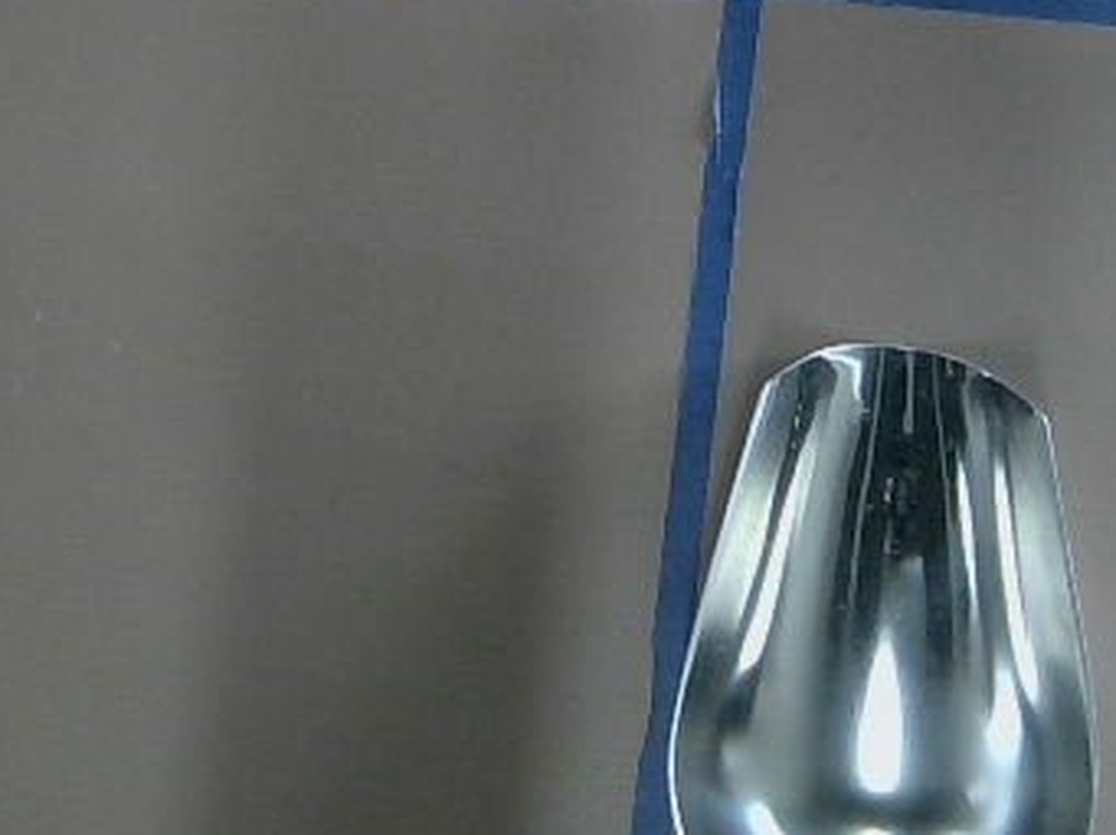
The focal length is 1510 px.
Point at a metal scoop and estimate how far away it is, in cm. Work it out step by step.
Location: (885, 780)
Endpoints: (685, 674), (1084, 674)
Span in pixels = 1084 - 685 = 399 px
Actual span ~ 9.7 cm
Depth = focal length * actual span / span in pixels = 1510 * 9.7 / 399 = 36.7 cm
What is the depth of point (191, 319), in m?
0.41
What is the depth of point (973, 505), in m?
0.37
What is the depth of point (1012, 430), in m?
0.38
